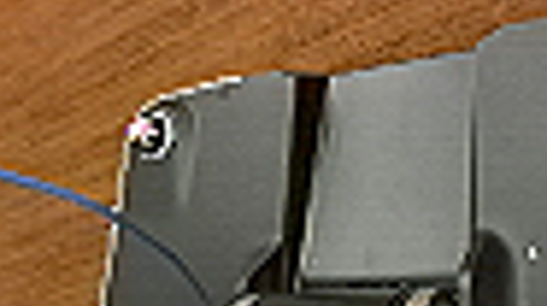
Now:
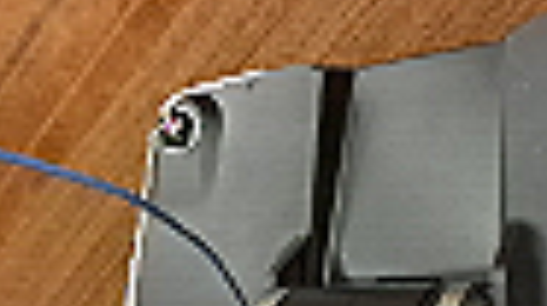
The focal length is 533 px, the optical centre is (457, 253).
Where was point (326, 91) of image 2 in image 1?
[299, 97]
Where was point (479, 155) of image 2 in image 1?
[448, 162]
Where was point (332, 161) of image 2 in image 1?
[304, 168]
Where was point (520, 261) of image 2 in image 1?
[485, 267]
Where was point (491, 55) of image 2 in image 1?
[462, 63]
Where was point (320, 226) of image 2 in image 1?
[292, 232]
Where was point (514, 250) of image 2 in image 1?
[479, 256]
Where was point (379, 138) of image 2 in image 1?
[350, 144]
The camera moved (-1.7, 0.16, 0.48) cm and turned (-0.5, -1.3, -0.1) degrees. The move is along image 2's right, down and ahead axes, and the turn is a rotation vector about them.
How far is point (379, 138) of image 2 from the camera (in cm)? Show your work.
Match in image 1: (350, 144)
Lens distortion: small
Without the rotation = (350, 144) rotated by (0.5, 1.3, 0.1) degrees = (363, 139)
Disparity in x = 363 - 379 = -16 px
Pixels from centre = 363 - 457 = -94 px
Depth = (focal length · move right - pixels from centre · move ahead) / disparity = (533 · (-1.7) - (-94) · 0.48) / (-16) = (-906.1 - (-45.12)) / (-16) = -860.98 / (-16) = 53.8 cm
